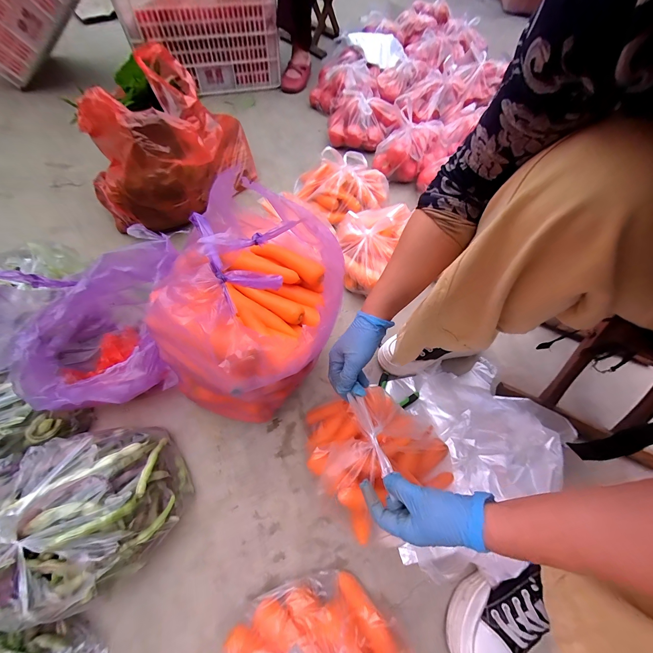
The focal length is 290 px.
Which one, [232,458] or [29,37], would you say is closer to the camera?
[232,458]

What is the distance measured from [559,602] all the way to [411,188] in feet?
3.10

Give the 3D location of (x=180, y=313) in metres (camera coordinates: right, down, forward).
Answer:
(-0.164, -0.015, 0.323)

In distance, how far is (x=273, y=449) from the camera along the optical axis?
1.775ft

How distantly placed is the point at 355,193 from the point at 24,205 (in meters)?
0.93

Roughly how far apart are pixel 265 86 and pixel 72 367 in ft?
3.63

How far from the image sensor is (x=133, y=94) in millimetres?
674

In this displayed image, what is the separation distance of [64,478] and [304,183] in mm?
785

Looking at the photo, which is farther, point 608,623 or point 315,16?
point 315,16

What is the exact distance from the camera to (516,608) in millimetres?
394

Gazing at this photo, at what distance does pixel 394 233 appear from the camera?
675 millimetres

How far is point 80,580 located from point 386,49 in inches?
63.94

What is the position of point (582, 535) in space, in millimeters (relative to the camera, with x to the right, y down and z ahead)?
(215, 176, 242)

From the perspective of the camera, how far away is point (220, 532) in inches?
18.70

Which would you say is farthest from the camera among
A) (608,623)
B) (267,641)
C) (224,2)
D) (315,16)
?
(315,16)

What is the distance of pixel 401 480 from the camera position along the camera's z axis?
1.114ft

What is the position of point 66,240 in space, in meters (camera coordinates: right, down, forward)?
(-0.651, -0.214, 0.717)

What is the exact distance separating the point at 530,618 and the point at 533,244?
49.1 cm

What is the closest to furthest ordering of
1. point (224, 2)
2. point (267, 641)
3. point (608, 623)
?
point (608, 623) < point (267, 641) < point (224, 2)

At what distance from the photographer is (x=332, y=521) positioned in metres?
0.49

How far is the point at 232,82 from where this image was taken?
3.317 feet

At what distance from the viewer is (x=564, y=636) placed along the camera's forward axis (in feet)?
1.05

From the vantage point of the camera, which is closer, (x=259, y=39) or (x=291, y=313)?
(x=291, y=313)
